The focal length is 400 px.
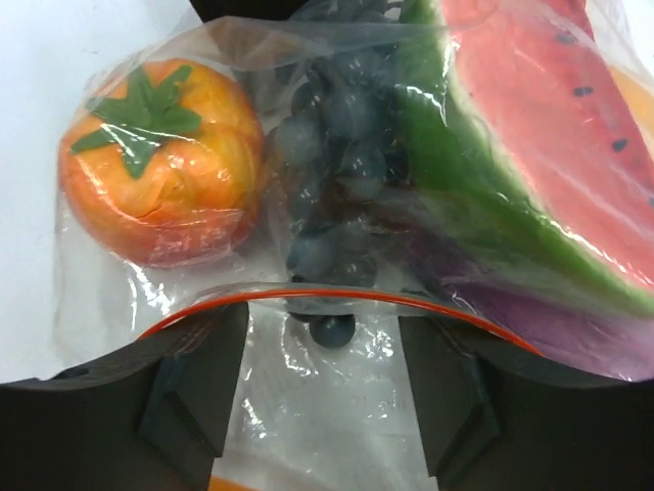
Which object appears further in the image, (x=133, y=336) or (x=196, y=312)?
(x=133, y=336)

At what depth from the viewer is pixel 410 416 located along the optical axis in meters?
0.157

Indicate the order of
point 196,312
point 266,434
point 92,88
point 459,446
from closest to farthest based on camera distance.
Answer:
point 459,446, point 196,312, point 266,434, point 92,88

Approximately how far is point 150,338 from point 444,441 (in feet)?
0.245

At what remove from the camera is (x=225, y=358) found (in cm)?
11.8

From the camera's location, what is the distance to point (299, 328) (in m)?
0.168

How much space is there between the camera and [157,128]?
13.3 cm

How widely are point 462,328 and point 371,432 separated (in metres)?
0.077

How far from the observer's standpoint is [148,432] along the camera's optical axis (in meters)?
0.069

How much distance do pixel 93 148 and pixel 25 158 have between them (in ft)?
0.342

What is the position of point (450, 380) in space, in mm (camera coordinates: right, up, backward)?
(29, -31, -92)

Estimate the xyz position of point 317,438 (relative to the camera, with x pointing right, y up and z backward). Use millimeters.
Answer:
(-3, -76, -156)

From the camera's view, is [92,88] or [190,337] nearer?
[190,337]

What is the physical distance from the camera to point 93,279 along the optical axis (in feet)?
0.592

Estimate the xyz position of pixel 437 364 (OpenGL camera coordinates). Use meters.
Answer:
(0.029, -0.031, -0.102)

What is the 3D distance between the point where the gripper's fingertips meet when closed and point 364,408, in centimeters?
5.1

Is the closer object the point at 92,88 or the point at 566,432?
the point at 566,432

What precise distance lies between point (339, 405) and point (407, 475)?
35mm

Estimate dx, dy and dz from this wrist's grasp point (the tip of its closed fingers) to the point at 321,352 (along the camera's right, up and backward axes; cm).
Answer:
(0.1, -2.6, -1.6)

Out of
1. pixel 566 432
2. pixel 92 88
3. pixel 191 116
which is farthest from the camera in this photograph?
pixel 92 88

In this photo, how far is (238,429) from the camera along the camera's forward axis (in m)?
0.158

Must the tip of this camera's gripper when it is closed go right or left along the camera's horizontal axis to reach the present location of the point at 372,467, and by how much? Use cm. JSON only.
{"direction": "right", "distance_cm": 2.1}

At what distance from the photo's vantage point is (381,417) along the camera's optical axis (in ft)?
0.517

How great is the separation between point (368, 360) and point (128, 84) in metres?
0.137

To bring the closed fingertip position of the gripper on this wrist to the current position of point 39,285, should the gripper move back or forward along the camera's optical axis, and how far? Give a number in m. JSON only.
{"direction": "forward", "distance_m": 0.031}

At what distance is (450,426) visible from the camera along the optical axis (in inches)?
3.61

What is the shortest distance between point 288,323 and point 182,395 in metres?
0.087
